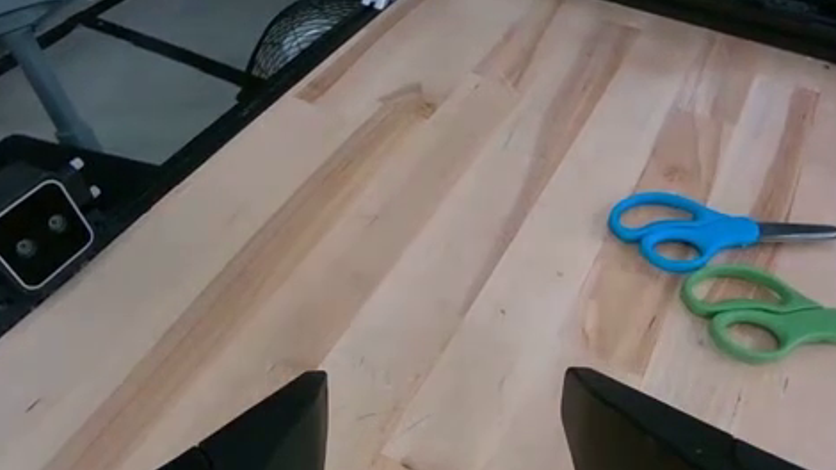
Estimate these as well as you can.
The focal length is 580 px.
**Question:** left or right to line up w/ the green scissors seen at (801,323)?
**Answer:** Right.

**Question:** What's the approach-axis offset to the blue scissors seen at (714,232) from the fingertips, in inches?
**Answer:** 8.2in.

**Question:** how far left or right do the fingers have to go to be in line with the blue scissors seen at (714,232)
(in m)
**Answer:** Right: 0.155m.

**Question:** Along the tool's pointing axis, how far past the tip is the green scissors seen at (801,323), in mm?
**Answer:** 161mm.

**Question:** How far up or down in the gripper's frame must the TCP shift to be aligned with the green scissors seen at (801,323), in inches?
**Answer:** Down: 2.0in.

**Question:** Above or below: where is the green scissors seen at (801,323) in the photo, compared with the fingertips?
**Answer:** Above.

